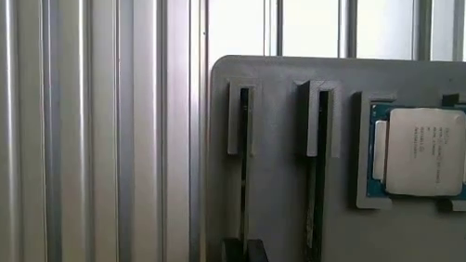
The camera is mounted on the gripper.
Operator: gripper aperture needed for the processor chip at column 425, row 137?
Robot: Approximately 3.8 centimeters.
